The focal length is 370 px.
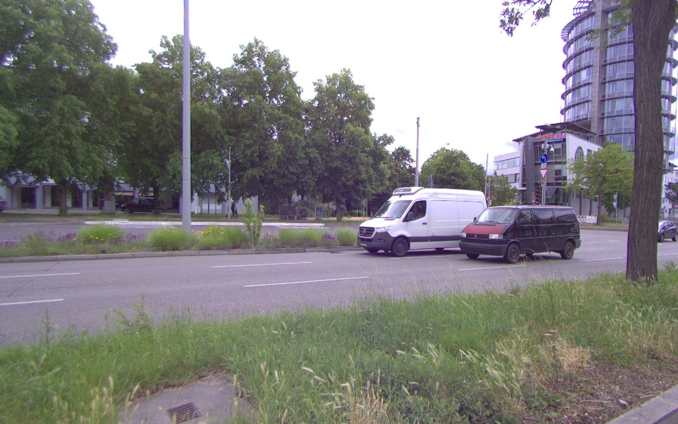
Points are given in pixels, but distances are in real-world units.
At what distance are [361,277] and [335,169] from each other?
1062 inches

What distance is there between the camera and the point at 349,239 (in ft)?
53.1

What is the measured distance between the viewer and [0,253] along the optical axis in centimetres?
1050

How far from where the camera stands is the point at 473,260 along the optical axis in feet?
40.0

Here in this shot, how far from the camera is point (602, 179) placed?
49180mm

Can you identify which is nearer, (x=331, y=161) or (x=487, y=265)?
(x=487, y=265)

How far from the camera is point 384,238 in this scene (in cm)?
1426

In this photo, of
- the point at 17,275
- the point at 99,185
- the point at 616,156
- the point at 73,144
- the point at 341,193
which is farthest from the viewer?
the point at 616,156

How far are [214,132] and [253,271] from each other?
27628 millimetres

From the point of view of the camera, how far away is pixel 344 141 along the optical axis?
3206cm

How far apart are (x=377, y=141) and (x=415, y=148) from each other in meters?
7.77

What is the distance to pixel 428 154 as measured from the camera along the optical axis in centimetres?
7891

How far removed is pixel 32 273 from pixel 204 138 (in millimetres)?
25430

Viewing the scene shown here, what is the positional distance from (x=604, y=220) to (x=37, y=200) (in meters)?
74.0

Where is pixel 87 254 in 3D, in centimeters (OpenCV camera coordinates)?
(-771, 127, 1131)

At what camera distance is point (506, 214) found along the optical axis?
1449cm

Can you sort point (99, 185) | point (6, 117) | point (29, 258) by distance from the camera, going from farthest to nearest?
point (99, 185) → point (6, 117) → point (29, 258)

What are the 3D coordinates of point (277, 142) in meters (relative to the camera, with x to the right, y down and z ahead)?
(-5.13, -5.64, 31.01)

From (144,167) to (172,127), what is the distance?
453 centimetres

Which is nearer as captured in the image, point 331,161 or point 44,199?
point 331,161

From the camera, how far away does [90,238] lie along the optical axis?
39.5 feet

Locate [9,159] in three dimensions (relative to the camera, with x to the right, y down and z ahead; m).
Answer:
(-19.46, -2.97, 21.85)

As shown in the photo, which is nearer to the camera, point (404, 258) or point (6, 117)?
point (404, 258)
